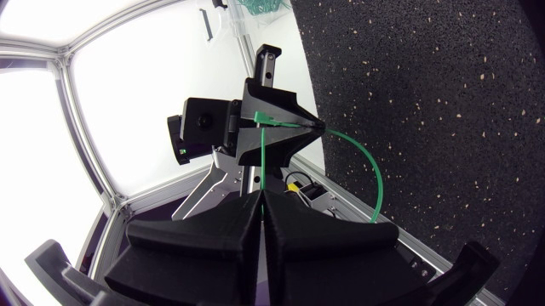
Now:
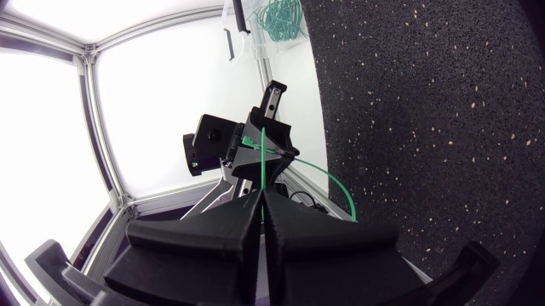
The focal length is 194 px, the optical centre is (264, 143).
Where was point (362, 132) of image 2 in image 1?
[358, 105]
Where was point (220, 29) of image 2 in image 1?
[196, 10]
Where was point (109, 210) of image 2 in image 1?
[103, 213]
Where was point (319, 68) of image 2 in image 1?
[306, 39]
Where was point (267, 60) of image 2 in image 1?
[248, 37]
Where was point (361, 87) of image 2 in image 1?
[355, 56]
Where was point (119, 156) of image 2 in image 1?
[105, 156]
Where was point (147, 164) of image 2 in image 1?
[135, 160]
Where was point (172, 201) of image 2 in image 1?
[164, 194]
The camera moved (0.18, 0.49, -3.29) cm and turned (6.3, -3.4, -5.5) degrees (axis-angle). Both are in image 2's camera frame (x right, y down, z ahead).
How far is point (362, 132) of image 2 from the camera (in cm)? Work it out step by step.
In image 1: (358, 105)
Lens distortion: too large to triangulate
Depth by eye ≈ 32.9 cm
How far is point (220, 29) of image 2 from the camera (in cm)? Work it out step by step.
In image 1: (196, 10)
Lens distortion: too large to triangulate
Depth by eye ≈ 68.4 cm
